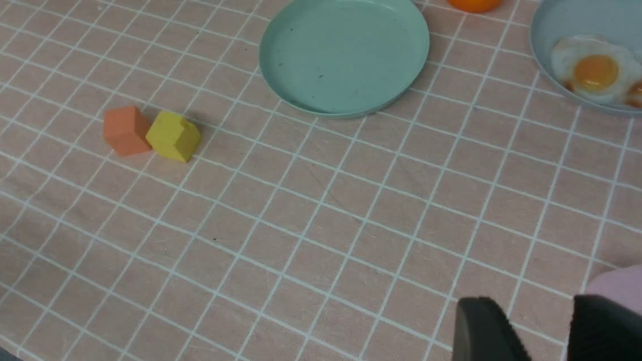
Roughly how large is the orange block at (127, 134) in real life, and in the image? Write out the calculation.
Actual size ≈ 4.9 cm
Edges: (123, 107), (131, 154)
Size in the image = √((131 - 123)² + (154 - 107)²) = 48 px
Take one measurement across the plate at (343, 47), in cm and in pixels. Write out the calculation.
Actual size ≈ 18.5 cm
Edges: (259, 59), (426, 59)
Size in the image = 426 - 259 = 167 px
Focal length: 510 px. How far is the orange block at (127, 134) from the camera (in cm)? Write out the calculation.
Depth = focal length · actual size / size in the image = 510 · 4.9 / 48 = 52.1 cm
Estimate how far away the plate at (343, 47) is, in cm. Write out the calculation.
Depth = focal length · actual size / size in the image = 510 · 18.5 / 167 = 56.5 cm
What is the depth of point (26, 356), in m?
0.471
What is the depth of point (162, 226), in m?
0.513
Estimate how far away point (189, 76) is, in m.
0.600
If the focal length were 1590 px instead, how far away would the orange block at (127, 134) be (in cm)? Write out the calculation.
Depth = focal length · actual size / size in the image = 1590 · 4.9 / 48 = 162.3 cm
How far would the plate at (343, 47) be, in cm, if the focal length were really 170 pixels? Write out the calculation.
Depth = focal length · actual size / size in the image = 170 · 18.5 / 167 = 18.8 cm
